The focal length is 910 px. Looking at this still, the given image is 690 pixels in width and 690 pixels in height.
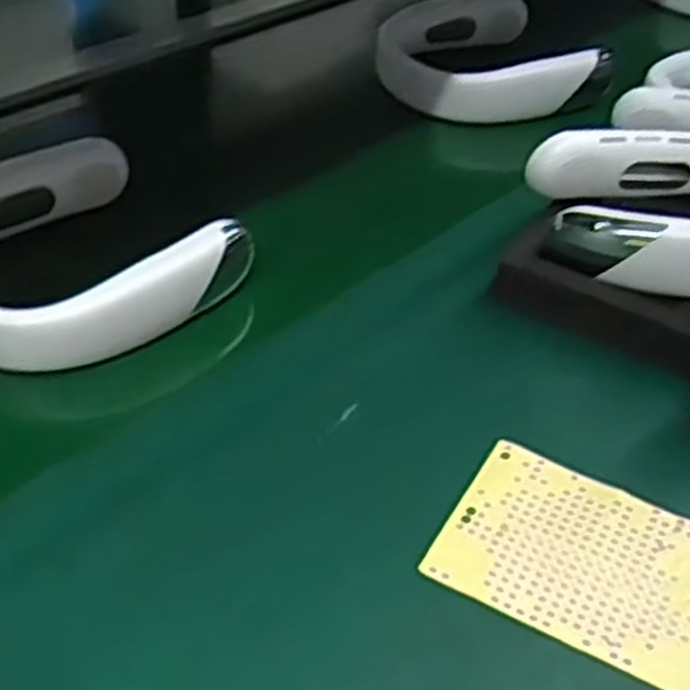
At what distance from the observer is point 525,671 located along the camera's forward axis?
41.3 centimetres

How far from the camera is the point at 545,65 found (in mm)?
904

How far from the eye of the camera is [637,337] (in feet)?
2.011

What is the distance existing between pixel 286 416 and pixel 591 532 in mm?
197

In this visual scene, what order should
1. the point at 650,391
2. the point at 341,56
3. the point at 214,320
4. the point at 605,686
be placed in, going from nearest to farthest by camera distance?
1. the point at 605,686
2. the point at 650,391
3. the point at 214,320
4. the point at 341,56

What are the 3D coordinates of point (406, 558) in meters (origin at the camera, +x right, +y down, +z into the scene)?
(0.032, 0.113, 0.473)

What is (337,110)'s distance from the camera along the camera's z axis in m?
2.032

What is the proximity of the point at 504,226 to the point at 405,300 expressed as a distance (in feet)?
0.319

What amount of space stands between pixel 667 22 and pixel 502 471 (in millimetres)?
859

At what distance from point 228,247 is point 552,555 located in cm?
29.8

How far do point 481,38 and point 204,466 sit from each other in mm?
670

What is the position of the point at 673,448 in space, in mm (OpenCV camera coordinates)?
(218, 69, 605)

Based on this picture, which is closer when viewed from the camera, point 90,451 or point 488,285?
point 90,451

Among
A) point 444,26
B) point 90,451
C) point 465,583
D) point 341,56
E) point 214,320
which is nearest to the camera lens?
point 465,583

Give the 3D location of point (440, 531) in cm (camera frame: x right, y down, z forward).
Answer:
(5.2, 10.2, 49.0)

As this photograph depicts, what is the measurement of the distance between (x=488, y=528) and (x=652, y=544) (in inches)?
3.56

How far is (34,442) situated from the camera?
547 millimetres

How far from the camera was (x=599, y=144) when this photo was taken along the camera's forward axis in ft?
2.227

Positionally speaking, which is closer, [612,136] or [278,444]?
[278,444]

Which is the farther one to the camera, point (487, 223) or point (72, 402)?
point (487, 223)

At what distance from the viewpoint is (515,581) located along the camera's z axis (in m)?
0.466

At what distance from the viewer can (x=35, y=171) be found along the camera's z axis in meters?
0.682

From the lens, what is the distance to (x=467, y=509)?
0.499m
